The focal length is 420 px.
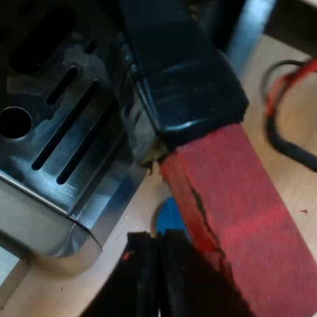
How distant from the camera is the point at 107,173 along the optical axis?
0.779 ft

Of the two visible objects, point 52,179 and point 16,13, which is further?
point 16,13

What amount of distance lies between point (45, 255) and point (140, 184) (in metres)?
0.095

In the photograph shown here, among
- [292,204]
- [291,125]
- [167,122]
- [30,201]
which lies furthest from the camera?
[291,125]

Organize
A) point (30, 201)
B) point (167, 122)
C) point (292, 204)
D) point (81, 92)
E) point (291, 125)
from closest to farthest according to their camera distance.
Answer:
point (167, 122)
point (30, 201)
point (81, 92)
point (292, 204)
point (291, 125)

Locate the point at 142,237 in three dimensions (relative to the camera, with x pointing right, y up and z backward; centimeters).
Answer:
(-0.4, -2.1, -11.1)

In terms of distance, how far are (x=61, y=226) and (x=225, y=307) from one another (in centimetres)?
15.7

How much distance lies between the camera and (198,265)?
95 millimetres

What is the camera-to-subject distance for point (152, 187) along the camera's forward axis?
0.297m

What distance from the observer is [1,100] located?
23.8 cm

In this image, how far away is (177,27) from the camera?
159 mm

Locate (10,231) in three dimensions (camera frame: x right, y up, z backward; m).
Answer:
(-0.077, -0.038, -0.219)

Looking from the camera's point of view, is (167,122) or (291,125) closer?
(167,122)

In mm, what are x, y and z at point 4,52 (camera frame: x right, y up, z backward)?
(-90, 62, -248)

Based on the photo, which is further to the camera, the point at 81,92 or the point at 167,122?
the point at 81,92

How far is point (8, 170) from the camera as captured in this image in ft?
0.736

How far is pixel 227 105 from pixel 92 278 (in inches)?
6.57

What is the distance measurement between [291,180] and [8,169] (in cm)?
20.4

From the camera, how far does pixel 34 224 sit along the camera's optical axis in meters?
0.221

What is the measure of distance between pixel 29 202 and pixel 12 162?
24 mm

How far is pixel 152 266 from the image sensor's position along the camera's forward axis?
0.098 meters

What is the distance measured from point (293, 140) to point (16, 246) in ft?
0.721

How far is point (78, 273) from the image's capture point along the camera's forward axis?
0.845 feet
